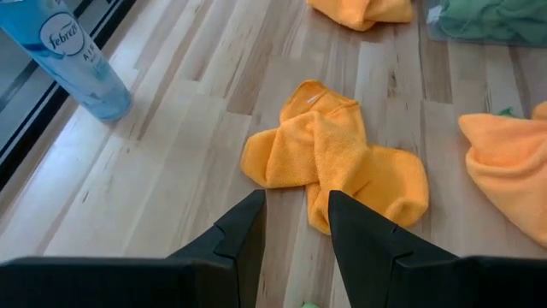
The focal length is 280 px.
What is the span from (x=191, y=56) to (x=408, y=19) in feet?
1.16

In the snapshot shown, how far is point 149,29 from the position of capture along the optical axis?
465 mm

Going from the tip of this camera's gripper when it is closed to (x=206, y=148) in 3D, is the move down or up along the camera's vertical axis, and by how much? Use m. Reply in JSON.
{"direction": "up", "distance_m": 0.029}

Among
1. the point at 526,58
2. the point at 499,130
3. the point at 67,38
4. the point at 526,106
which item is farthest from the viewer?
the point at 526,58

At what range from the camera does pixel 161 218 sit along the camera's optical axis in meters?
0.32

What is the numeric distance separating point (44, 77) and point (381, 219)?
51.1 centimetres

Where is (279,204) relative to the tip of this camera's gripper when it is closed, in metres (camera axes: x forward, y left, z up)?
(0.210, 0.005, -0.037)

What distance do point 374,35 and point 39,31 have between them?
429 mm

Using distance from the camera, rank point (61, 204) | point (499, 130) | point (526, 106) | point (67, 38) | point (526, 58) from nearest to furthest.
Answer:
point (67, 38)
point (499, 130)
point (61, 204)
point (526, 106)
point (526, 58)

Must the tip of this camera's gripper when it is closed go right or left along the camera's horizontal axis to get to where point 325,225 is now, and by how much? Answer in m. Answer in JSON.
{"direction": "right", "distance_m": 0.042}

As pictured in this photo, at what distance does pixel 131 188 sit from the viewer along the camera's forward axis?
13.16 inches

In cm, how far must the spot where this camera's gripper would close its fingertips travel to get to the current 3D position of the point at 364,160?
20.5

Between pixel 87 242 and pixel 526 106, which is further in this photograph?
pixel 526 106

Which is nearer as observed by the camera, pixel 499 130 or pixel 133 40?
pixel 499 130

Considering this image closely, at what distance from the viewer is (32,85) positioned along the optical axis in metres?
0.40

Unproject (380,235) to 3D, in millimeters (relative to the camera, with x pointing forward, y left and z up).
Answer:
(69, -26, -20)

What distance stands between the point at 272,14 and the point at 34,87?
379 millimetres

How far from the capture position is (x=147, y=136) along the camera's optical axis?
14.49 inches

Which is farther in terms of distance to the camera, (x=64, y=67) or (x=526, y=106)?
(x=526, y=106)

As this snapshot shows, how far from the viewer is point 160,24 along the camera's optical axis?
470 mm

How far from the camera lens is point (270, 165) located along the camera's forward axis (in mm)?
320

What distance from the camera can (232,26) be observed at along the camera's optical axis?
0.46 m

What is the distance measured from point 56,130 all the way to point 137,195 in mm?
165

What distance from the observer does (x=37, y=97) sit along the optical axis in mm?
386

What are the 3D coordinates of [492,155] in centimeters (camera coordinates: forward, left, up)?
(29.9, -23.7, 0.1)

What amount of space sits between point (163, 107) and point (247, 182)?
0.17m

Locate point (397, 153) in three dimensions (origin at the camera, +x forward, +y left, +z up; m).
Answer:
(0.330, -0.145, 0.004)
